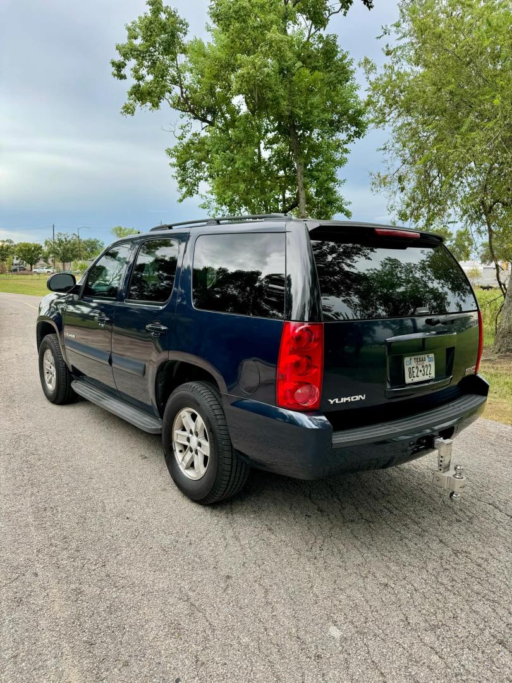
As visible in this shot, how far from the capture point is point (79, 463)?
12.8 feet

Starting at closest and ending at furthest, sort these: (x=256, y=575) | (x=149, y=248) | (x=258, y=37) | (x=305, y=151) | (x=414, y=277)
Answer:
1. (x=256, y=575)
2. (x=414, y=277)
3. (x=149, y=248)
4. (x=258, y=37)
5. (x=305, y=151)

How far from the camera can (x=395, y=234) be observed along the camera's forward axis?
2.95 metres

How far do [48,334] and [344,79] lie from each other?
17617 millimetres

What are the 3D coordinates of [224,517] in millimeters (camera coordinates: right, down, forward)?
(-209, 1176, 3098)

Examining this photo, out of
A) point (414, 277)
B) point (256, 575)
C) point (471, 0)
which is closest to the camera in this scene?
point (256, 575)

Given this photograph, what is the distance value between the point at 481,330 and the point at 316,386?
1797mm

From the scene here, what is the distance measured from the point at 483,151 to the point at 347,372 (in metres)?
7.83

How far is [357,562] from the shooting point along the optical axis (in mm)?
2631

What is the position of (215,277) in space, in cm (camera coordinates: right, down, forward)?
(-28, -44, 314)

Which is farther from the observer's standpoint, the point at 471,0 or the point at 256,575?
the point at 471,0

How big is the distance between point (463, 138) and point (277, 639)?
9.40 metres

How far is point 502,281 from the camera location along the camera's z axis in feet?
39.8

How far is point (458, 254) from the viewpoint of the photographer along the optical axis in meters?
13.1

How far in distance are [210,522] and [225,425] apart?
67 cm

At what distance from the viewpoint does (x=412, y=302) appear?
9.71 feet

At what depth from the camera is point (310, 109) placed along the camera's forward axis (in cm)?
1703

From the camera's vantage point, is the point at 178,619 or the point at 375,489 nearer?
the point at 178,619

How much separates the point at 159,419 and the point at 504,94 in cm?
871

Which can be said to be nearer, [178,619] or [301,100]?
[178,619]

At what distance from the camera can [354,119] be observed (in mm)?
18844

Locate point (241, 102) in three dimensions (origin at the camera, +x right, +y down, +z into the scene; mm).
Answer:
(-565, -9480, 18422)

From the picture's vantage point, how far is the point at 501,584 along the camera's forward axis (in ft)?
8.09
